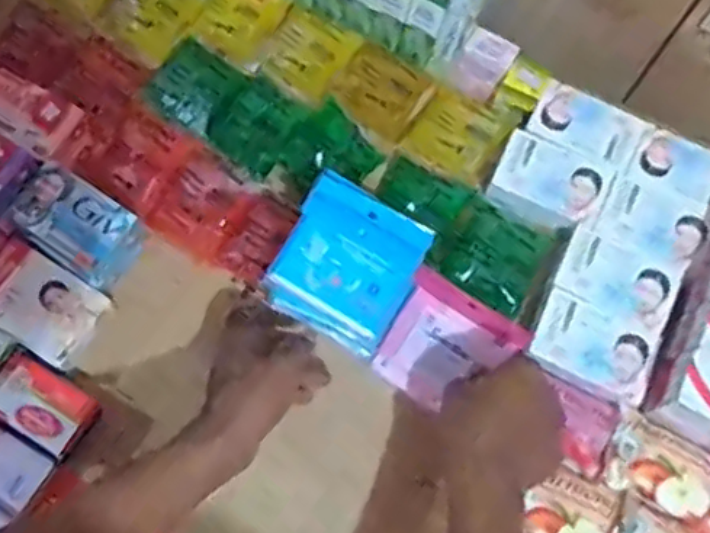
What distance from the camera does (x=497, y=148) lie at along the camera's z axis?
2.396 feet

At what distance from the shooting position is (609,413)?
669mm

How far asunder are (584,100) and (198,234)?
1.167 feet

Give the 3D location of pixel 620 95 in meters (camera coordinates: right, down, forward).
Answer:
(0.255, -0.167, 0.812)

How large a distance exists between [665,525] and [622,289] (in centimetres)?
17.8

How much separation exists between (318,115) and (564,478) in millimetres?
350

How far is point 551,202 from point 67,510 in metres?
0.45

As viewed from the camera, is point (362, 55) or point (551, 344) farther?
point (362, 55)

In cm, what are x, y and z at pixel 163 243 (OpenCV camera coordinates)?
(-16.1, -2.0, 67.9)

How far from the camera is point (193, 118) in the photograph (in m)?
0.71

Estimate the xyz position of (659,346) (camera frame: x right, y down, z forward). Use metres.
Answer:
(0.241, 0.062, 0.687)

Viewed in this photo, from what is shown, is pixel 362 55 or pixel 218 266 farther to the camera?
pixel 362 55

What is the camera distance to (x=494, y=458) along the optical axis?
1.773 ft

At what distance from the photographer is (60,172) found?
2.116ft

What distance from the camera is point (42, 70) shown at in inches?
27.61

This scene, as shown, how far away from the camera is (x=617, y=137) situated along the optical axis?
734 millimetres

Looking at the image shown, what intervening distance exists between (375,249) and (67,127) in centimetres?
27.4

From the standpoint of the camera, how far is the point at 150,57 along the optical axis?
741 mm

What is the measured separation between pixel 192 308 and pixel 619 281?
350 millimetres

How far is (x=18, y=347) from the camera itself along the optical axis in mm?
615
